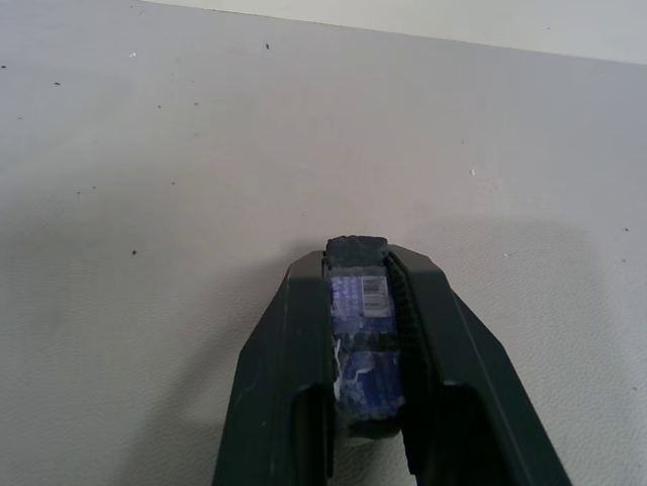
Q1. depth from camera for point (108, 330)
Give it in cm. No need to be exact.
A1. I'd say 9 centimeters.

Q2. Tell me the distance from the camera to point (555, 390). Give it in cm. No need to be exact.
A2. It's roughly 9 centimeters from the lens.

Q3. What's the distance to point (151, 410) from the camera position (cm)? No need to be exact.
A3. That's 8 centimeters.

